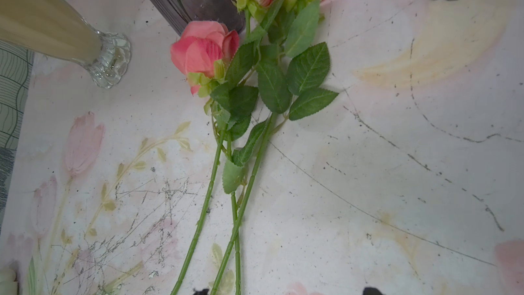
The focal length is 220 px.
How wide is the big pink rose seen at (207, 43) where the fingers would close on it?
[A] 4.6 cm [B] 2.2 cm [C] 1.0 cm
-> A
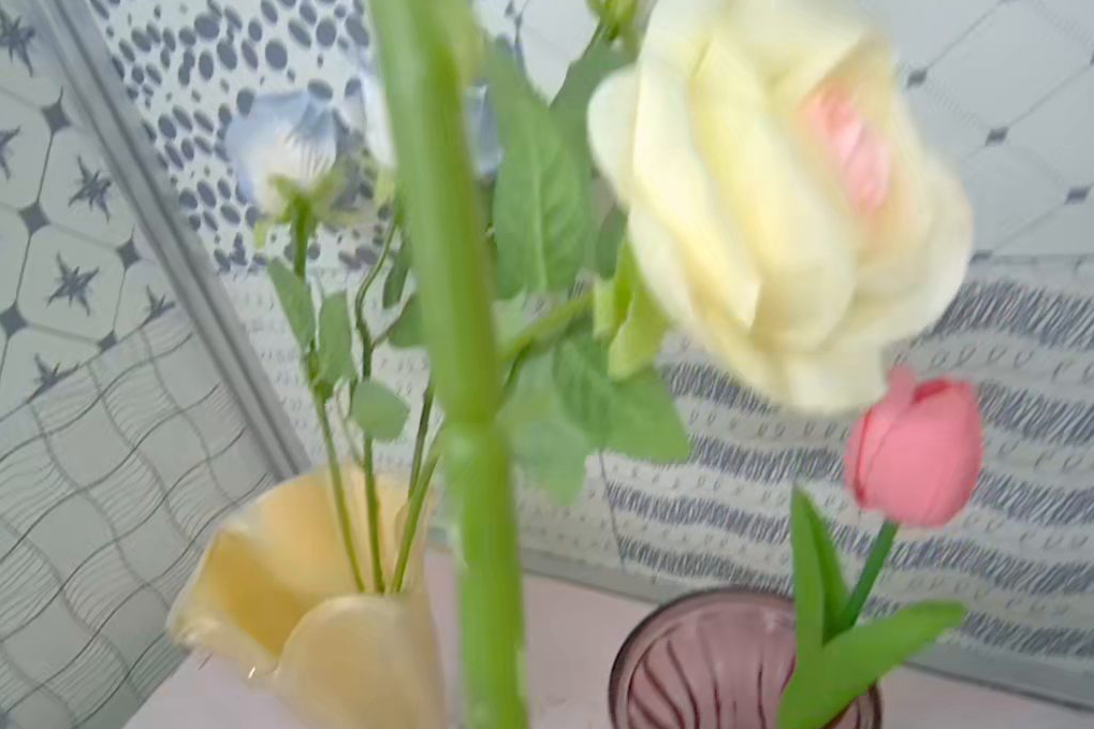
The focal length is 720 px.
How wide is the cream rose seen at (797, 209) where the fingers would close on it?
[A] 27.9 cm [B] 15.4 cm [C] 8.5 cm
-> C
